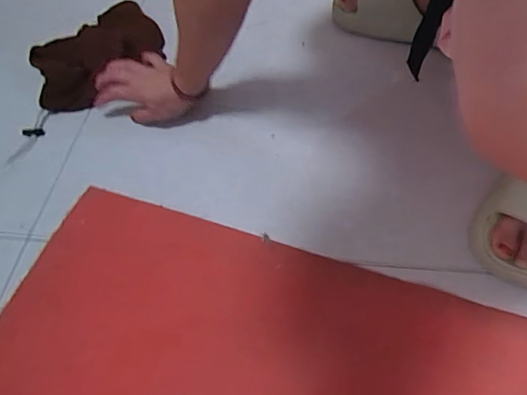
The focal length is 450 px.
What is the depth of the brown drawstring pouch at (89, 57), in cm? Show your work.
Opposite edges: (38, 102), (164, 38)
Actual size ≈ 20.6 cm
Size in pixels = sqrt((164 - 38)^2 + (102 - 38)^2) = 141 px
Distance = focal length * actual size / size in pixels = 450 * 20.6 / 141 = 65.7 cm
